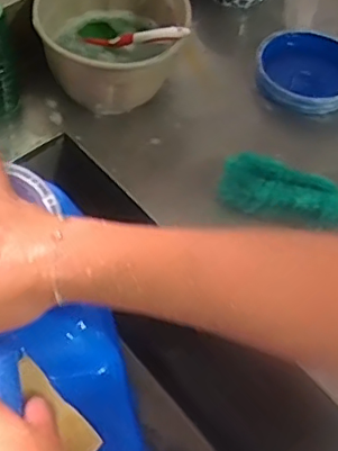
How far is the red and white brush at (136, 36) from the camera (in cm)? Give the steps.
Edge pixels: (87, 43), (190, 29)
True span across the line of sight: about 11.6 cm
Span in pixels = sqrt((190 - 87)^2 + (43 - 29)^2) = 104 px
Focal length: about 630 px
Depth = focal length * true span / span in pixels = 630 * 11.6 / 104 = 70.3 cm
